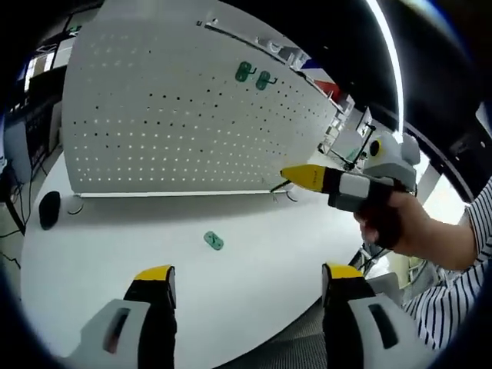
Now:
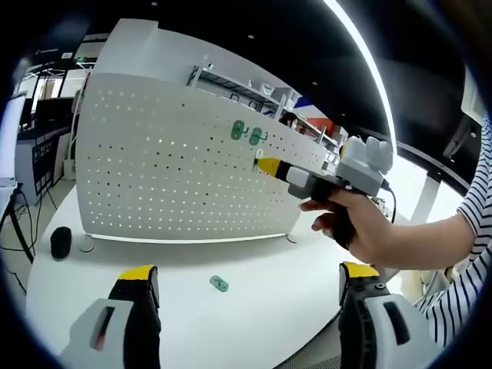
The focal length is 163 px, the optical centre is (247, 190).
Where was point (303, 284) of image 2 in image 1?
[301, 247]
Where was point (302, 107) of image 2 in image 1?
[310, 68]
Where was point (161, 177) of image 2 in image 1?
[153, 121]
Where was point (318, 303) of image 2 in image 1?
[316, 269]
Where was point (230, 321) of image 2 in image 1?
[224, 284]
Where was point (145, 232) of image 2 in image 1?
[136, 184]
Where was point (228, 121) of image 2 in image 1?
[234, 61]
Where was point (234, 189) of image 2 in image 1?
[236, 137]
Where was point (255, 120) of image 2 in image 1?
[264, 63]
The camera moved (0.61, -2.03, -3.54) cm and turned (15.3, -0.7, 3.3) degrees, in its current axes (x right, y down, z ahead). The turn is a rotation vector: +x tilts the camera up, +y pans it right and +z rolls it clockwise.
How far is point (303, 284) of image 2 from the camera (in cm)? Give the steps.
Same point in image 1: (301, 247)
Lens distortion: too large to triangulate
Estimated depth ~ 39.3 cm
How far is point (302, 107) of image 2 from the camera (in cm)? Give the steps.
Same point in image 1: (310, 68)
Lens distortion: too large to triangulate
Estimated depth ~ 355.0 cm
